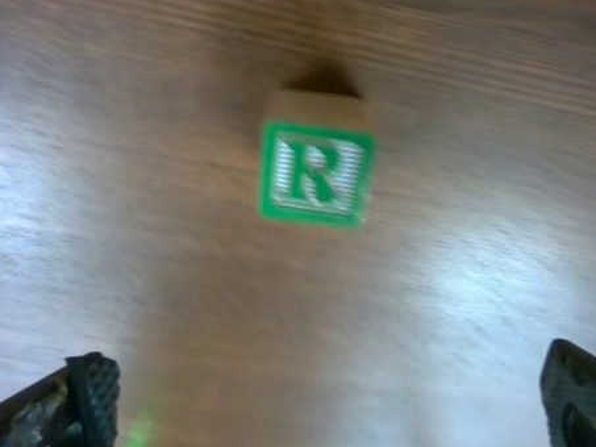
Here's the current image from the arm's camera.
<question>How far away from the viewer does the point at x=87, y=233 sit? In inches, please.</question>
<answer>The depth is 6.9 inches.</answer>
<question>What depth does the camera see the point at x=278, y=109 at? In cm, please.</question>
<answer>Looks like 14.4 centimetres.</answer>
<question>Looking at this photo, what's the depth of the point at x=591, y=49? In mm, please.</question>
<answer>The point at x=591, y=49 sits about 129 millimetres away.</answer>
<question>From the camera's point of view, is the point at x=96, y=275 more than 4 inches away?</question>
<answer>Yep.</answer>
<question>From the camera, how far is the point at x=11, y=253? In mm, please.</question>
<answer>181 millimetres.</answer>
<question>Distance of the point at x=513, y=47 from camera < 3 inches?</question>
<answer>Nope.</answer>
